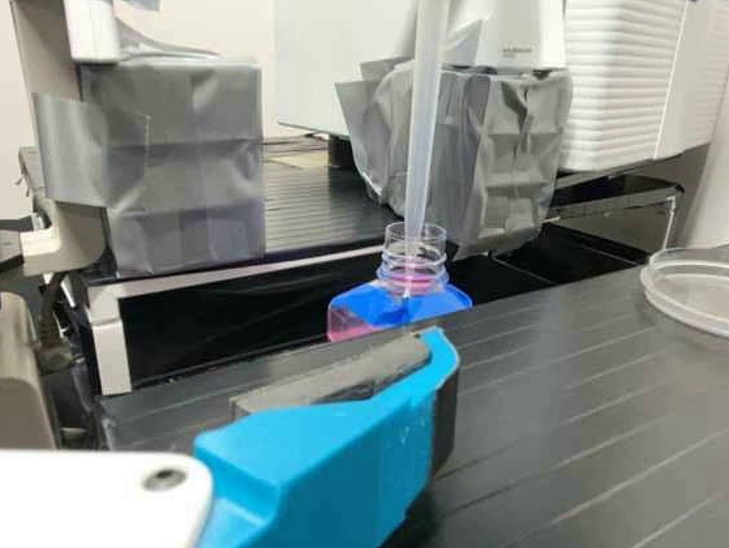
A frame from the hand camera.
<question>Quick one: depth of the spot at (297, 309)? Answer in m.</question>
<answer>0.42 m</answer>
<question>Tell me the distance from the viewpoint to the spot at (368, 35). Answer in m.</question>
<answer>0.59 m</answer>
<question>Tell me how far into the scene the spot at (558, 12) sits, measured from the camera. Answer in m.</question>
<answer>0.38 m</answer>
